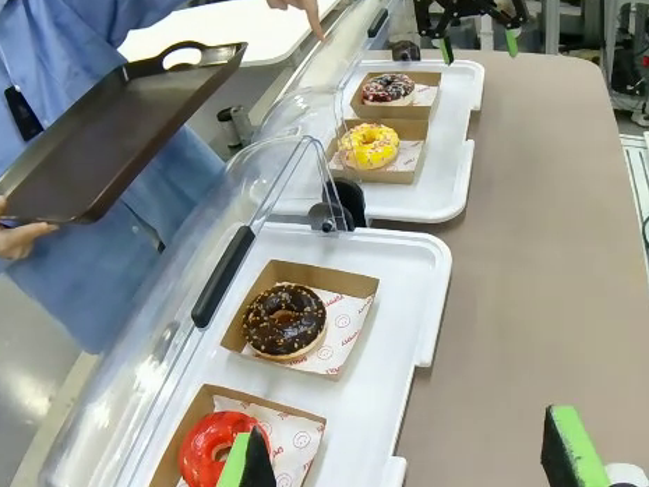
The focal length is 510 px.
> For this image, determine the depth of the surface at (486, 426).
around 44.2 centimetres
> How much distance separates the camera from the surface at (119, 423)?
around 31.7 centimetres
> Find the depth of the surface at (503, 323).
around 52.1 centimetres
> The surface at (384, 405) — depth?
around 47.5 centimetres
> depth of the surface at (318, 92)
around 57.0 centimetres
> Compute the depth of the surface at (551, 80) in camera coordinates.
around 86.9 centimetres
